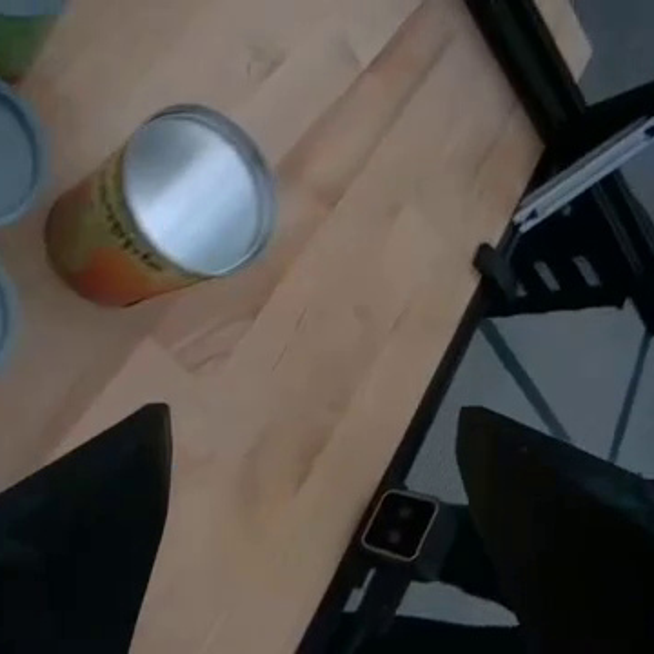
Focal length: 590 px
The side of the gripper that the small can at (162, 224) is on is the left.
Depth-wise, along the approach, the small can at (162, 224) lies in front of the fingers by 121 millimetres.
